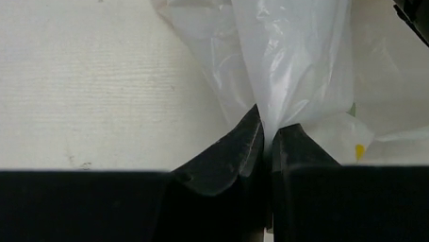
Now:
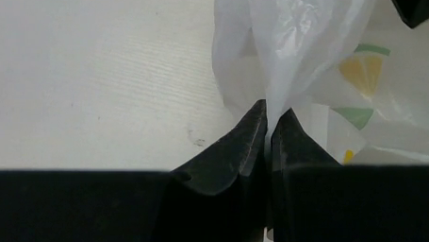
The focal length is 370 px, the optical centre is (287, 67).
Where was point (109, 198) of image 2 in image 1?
on the gripper
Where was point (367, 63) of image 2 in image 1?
hidden
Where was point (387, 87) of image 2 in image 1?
hidden
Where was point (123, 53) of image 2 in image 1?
out of view
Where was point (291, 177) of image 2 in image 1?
on the gripper
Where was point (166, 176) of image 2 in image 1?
on the gripper
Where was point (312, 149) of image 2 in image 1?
on the gripper
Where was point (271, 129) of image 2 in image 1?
on the gripper
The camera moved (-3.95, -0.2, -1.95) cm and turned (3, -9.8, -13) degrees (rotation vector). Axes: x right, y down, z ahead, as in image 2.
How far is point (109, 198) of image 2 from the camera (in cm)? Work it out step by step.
Same point in image 1: it moves with the camera, so can't triangulate
Estimated depth ≈ 3.3 cm
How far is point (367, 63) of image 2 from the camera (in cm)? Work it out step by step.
Same point in image 1: hidden, so can't triangulate
Estimated depth ≈ 34.1 cm
